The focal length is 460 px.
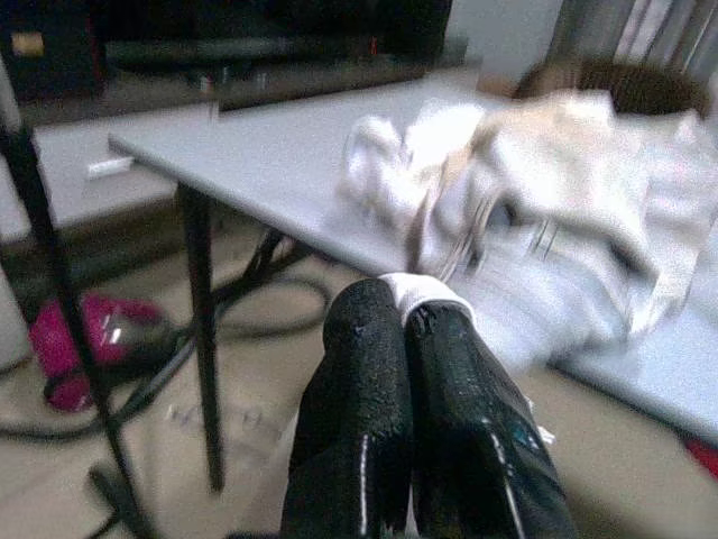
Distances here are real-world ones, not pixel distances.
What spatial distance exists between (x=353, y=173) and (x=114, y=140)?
0.251 m

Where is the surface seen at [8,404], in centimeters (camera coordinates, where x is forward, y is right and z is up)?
(90.8, -71.1, -26.9)

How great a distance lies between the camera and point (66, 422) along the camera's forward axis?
0.894 metres

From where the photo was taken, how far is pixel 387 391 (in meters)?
0.062

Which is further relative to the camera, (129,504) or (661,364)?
(129,504)

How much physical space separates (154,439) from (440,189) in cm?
85.4

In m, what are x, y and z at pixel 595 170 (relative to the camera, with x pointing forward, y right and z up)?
(0.293, 0.149, 0.065)

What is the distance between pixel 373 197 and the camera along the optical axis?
13.32 inches

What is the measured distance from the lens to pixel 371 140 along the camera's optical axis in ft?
1.104

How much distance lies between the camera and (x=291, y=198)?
374mm

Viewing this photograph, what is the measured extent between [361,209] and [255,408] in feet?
2.479

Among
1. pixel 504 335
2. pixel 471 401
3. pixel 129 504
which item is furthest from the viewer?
pixel 129 504

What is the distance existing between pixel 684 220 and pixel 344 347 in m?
0.355

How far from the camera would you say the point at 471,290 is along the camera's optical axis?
23.9 cm

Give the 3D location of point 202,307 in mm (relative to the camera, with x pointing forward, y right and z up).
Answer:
(654, -231, -53)

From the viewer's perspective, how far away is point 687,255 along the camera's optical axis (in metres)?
0.314

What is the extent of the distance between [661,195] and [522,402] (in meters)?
0.341

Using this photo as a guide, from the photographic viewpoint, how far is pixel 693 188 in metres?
0.350

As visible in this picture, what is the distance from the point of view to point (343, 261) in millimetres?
321

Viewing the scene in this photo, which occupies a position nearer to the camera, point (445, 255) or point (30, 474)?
point (445, 255)

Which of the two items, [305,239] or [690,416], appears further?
[305,239]

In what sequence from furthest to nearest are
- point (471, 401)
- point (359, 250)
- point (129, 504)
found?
point (129, 504) → point (359, 250) → point (471, 401)

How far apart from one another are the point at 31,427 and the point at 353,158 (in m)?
0.905
